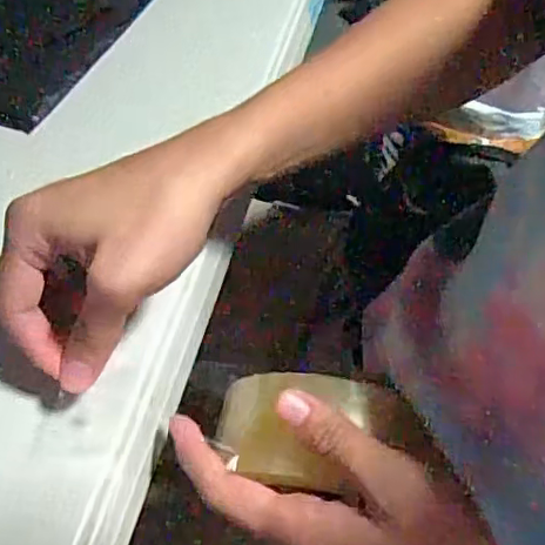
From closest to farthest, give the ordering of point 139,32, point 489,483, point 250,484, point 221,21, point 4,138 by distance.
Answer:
1. point 489,483
2. point 250,484
3. point 4,138
4. point 139,32
5. point 221,21

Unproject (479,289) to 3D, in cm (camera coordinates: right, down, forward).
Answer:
(9.7, 0.7, 30.9)

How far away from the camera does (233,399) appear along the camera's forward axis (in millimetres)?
337

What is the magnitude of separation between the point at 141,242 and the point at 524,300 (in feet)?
0.54

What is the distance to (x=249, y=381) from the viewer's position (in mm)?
336

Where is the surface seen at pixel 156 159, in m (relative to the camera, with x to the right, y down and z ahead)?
(-0.055, -0.054, 0.306)

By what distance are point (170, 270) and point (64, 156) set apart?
218mm

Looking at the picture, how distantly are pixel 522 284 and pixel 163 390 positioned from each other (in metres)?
0.18

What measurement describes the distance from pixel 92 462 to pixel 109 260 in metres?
0.10

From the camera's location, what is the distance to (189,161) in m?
0.30

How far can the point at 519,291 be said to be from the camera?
0.915 feet

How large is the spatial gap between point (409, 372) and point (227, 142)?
0.14m

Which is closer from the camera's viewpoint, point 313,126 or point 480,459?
point 480,459

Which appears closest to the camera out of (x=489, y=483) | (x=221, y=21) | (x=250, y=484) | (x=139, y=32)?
(x=489, y=483)

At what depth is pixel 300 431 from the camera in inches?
11.32

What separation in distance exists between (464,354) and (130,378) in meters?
0.16

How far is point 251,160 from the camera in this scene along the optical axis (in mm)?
305

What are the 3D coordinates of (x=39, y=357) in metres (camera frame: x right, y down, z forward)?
(-0.108, 0.039, 0.307)

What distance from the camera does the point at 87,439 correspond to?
0.31m

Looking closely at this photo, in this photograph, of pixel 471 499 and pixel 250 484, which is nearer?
pixel 471 499

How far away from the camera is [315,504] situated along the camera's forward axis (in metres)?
0.29

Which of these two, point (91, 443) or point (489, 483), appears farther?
point (91, 443)

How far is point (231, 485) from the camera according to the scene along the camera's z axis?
30.0 cm
